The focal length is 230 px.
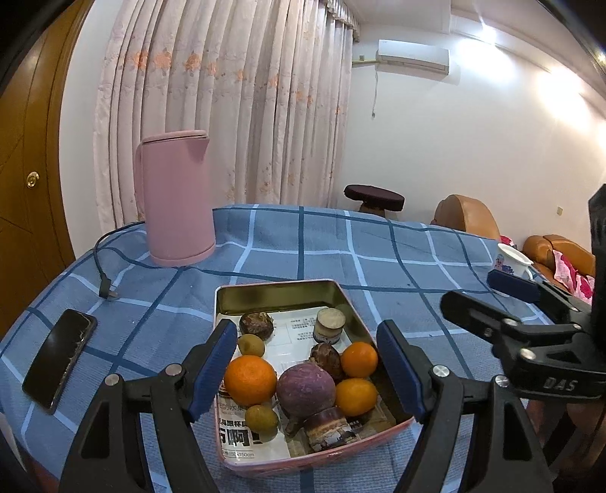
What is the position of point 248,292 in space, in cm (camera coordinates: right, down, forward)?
(-6.8, 3.7, 27.1)

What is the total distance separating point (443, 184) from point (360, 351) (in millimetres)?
2627

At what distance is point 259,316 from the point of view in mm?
252

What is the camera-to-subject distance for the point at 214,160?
3.628ft

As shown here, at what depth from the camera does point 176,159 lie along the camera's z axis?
0.290m

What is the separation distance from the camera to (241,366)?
0.574ft

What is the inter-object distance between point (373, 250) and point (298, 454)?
406 mm

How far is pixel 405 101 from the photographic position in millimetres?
1946

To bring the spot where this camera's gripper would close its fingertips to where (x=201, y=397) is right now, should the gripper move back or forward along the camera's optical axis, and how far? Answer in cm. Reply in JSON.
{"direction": "back", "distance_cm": 6.2}

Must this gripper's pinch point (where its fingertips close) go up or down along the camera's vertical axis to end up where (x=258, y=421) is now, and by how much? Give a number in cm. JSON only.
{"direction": "down", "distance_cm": 8.7}

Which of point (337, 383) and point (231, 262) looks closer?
point (337, 383)

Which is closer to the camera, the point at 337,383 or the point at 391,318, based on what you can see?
the point at 337,383

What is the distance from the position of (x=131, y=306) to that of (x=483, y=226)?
1.673m

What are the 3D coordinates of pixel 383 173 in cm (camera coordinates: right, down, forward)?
(89.9, -100.9, 243.9)

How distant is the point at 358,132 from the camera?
7.726 ft

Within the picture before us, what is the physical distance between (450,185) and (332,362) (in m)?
2.649

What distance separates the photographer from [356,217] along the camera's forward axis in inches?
20.10

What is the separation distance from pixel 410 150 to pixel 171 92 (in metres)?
2.354

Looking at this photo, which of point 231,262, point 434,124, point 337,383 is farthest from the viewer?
point 434,124

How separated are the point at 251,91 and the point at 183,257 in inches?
48.11

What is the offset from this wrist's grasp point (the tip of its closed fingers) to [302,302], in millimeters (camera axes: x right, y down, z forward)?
(-3, 19, 171)

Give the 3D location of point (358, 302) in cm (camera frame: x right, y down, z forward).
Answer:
(7.8, 6.0, 32.9)

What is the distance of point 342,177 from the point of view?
2.642 meters

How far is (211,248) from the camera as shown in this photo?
0.409 meters

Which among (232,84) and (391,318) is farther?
(232,84)

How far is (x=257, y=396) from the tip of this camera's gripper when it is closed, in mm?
88

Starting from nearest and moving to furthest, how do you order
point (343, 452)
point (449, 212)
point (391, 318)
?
point (343, 452) < point (391, 318) < point (449, 212)
